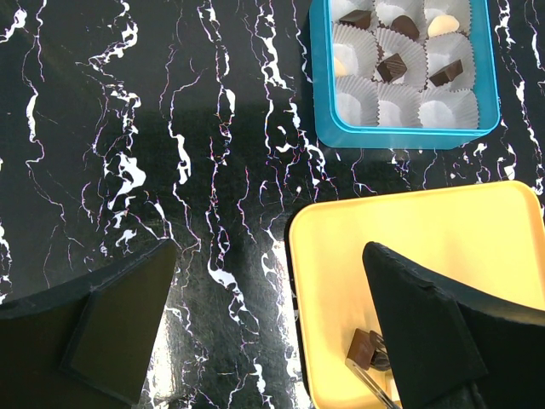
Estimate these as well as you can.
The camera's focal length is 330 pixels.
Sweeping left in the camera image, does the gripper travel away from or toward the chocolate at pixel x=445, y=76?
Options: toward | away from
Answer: away from
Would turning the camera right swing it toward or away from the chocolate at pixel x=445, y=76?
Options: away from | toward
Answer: toward
